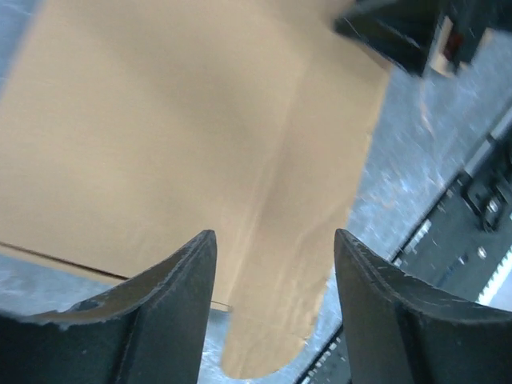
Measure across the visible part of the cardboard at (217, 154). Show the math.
Real size: about 23.9 cm
Endpoints: (15, 60), (347, 215)
Size in the image = sqrt((347 - 15)^2 + (215 - 60)^2) = 366 px
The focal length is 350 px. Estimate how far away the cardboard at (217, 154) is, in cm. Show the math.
Distance = focal length * real size / size in the image = 350 * 23.9 / 366 = 22.9 cm
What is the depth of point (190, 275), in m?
0.101
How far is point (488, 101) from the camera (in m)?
0.412
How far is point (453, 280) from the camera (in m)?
0.384
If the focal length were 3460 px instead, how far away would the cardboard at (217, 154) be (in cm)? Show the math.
Distance = focal length * real size / size in the image = 3460 * 23.9 / 366 = 225.9 cm
